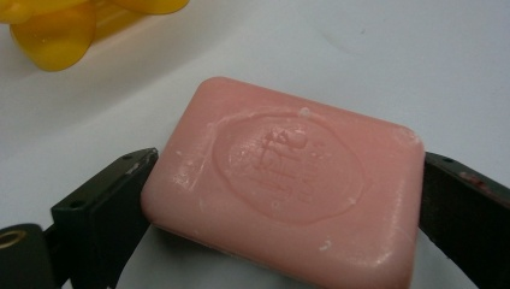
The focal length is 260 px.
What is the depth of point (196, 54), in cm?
12.8
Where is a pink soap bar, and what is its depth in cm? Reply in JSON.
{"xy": [289, 181], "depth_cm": 7.2}
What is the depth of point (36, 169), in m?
0.105
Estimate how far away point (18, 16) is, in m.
0.096
